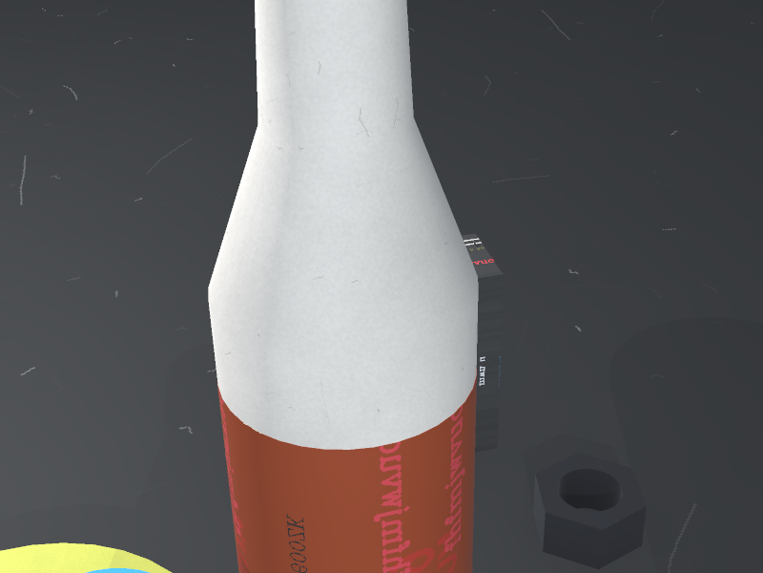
What's the depth to the surface at 467,451, in centimeters?
~28.6cm.
What's the depth to the surface at 97,118, in centimeters?
~69.2cm.
What's the depth to the surface at 150,409, in centimeters?
~46.5cm.
What's the depth to the surface at 603,114, in centimeters?
~68.2cm.
What's the depth to the surface at 423,437, in centimeters?
~26.7cm.
What's the depth to the surface at 463,345, in centimeters?
~26.6cm.
